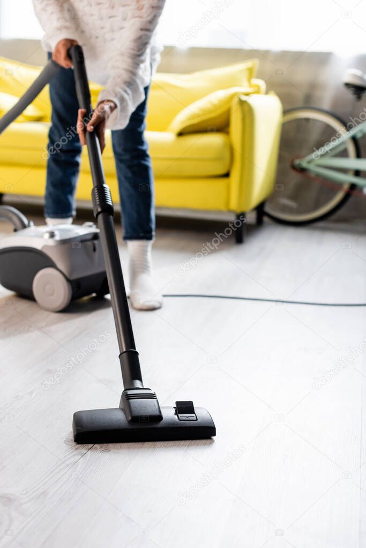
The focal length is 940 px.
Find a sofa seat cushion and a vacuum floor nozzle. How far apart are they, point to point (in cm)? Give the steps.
Sofa seat cushion: at (189, 154), depth ≈ 372.4 cm
Vacuum floor nozzle: at (143, 428), depth ≈ 199.1 cm
Difference across the image ≈ 80.7 cm
Depth difference = 372.4 - 199.1 = 173.3 cm
Straight-line distance = √(difference across the image² + depth difference²) = √(80.7² + 173.3²) = 191.2 cm
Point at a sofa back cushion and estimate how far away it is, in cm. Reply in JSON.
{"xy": [192, 90], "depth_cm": 409.3}
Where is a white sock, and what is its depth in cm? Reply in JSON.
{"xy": [142, 276], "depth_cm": 284.0}
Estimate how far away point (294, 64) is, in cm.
446.6
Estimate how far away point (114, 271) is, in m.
2.107
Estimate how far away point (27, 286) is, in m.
2.725
